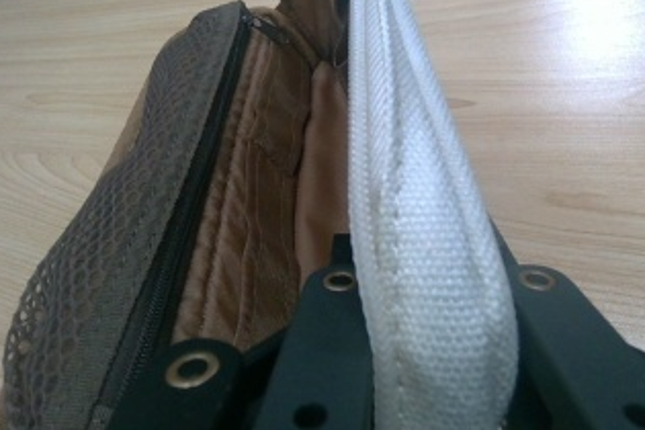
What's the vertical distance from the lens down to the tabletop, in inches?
5.6 inches.
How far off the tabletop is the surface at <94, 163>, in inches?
0.0 inches.
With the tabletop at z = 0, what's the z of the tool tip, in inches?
2.1 inches.
